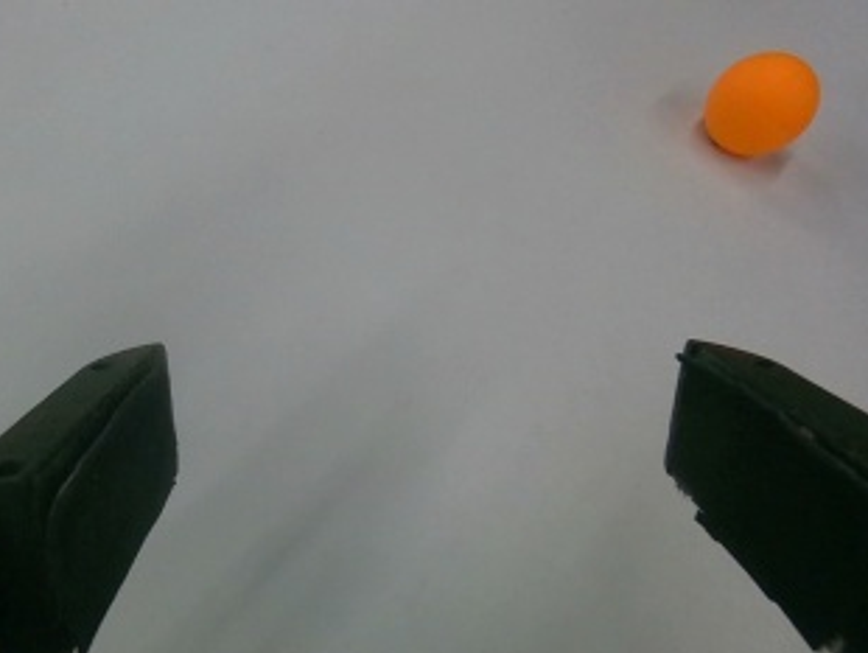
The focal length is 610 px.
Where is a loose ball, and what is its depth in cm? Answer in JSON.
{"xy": [763, 105], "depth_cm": 23.6}
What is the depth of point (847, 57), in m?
0.31
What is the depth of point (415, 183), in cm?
23.2
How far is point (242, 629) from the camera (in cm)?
15.0
